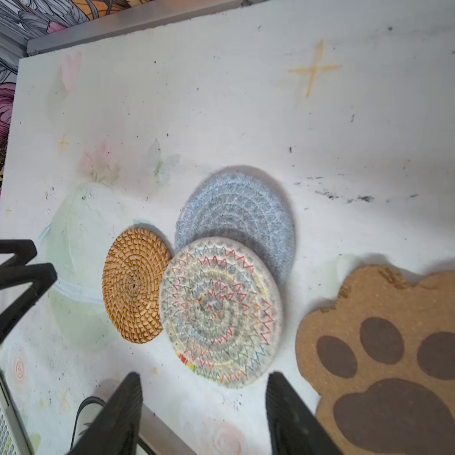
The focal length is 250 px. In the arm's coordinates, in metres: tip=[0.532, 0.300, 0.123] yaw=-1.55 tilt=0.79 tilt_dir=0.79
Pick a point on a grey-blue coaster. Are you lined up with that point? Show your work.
Grey-blue coaster: pixel (237, 209)
Where the gripper would land if lowered vertically: (278, 330)
Error right in the image ≈ -0.033 m
Error up in the image ≈ 0.080 m
Image right, in the arm's axes = (cos(yaw), sin(yaw)) = (cos(-1.55), sin(-1.55)) = (0.021, -1.000)
Image up, in the arm's axes = (-sin(yaw), cos(yaw)) = (1.000, 0.021)
Move = error right × image right + error up × image up = -0.033 × (0.021, -1.000) + 0.080 × (1.000, 0.021) = (0.079, 0.035) m
Target = tip + move = (0.532, 0.300) + (0.079, 0.035) = (0.611, 0.335) m
Distance to move = √(0.079² + 0.035²) = 0.086 m
Lined up (within 0.02 m)? 0.086 ≥ 0.02, so no
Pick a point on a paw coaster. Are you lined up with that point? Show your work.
Paw coaster: pixel (413, 361)
Where the gripper would land if lowered vertically: (278, 330)
Error right in the image ≈ 0.070 m
Error up in the image ≈ -0.007 m
Image right, in the arm's axes = (cos(yaw), sin(yaw)) = (cos(-1.55), sin(-1.55)) = (0.021, -1.000)
Image up, in the arm's axes = (-sin(yaw), cos(yaw)) = (1.000, 0.021)
Move = error right × image right + error up × image up = 0.070 × (0.021, -1.000) + (-0.007) × (1.000, 0.021) = (-0.006, -0.070) m
Target = tip + move = (0.532, 0.300) + (-0.006, -0.070) = (0.526, 0.230) m
Distance to move = √((-0.006)² + (-0.070)²) = 0.070 m
Lined up (within 0.02 m)? 0.070 ≥ 0.02, so no
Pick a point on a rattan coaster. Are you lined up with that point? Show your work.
Rattan coaster: pixel (138, 256)
Where the gripper would land if lowered vertically: (278, 330)
Error right in the image ≈ -0.144 m
Error up in the image ≈ 0.046 m
Image right, in the arm's axes = (cos(yaw), sin(yaw)) = (cos(-1.55), sin(-1.55)) = (0.021, -1.000)
Image up, in the arm's axes = (-sin(yaw), cos(yaw)) = (1.000, 0.021)
Move = error right × image right + error up × image up = -0.144 × (0.021, -1.000) + 0.046 × (1.000, 0.021) = (0.043, 0.145) m
Target = tip + move = (0.532, 0.300) + (0.043, 0.145) = (0.575, 0.445) m
Distance to move = √(0.043² + 0.145²) = 0.151 m
Lined up (within 0.02 m)? 0.151 ≥ 0.02, so no
